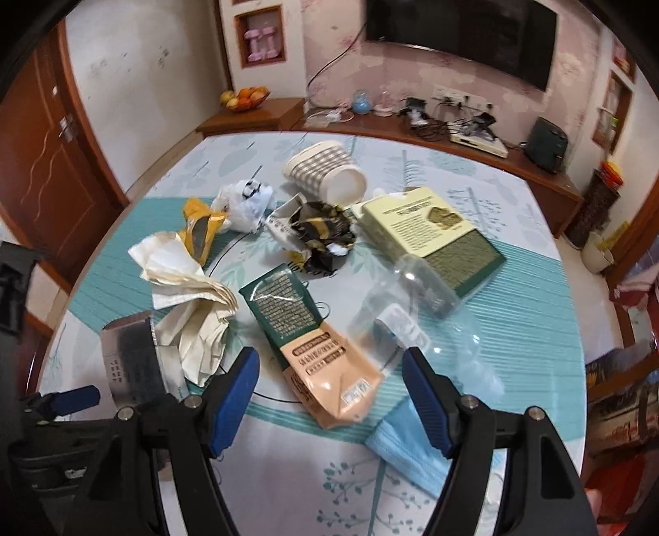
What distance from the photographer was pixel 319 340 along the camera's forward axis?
0.145m

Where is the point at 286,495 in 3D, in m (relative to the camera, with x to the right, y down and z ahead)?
(-0.031, 0.148, 0.128)

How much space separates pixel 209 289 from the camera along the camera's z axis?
159 millimetres

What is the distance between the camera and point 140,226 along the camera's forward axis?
0.950ft

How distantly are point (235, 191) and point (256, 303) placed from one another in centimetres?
13.4

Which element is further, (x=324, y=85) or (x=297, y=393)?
(x=324, y=85)

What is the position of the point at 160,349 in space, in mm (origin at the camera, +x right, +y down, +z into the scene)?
(-121, 46, 145)

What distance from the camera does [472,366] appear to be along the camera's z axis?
16.9 centimetres

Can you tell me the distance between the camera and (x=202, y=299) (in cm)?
16.8

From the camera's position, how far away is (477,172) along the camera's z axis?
0.341 meters

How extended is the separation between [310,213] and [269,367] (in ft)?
0.401

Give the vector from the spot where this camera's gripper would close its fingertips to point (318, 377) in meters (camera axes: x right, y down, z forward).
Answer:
(-0.007, 0.014, 0.002)

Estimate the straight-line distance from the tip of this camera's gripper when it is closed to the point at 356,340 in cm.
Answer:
6.9

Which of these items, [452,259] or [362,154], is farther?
[362,154]

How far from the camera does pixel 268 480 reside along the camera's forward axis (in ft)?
0.441

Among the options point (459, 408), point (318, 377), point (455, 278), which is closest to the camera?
point (459, 408)

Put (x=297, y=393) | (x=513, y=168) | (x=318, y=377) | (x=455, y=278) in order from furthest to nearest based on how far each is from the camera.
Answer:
(x=513, y=168) > (x=455, y=278) > (x=297, y=393) > (x=318, y=377)

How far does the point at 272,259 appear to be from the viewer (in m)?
0.242

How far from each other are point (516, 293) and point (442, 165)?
0.790 ft

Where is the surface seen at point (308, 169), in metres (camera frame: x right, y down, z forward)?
(-0.026, -0.130, 0.266)

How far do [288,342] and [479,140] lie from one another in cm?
139.9

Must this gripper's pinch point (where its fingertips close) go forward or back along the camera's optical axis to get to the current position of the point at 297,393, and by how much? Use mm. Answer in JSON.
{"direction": "forward", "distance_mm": 31}

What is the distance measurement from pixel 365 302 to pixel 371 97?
58.54 inches

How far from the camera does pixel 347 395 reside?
0.125 metres

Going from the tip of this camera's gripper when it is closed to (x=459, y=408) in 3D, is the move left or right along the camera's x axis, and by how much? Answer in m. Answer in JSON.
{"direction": "right", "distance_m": 0.043}

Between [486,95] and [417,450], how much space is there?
169.0cm

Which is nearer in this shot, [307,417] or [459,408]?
[459,408]
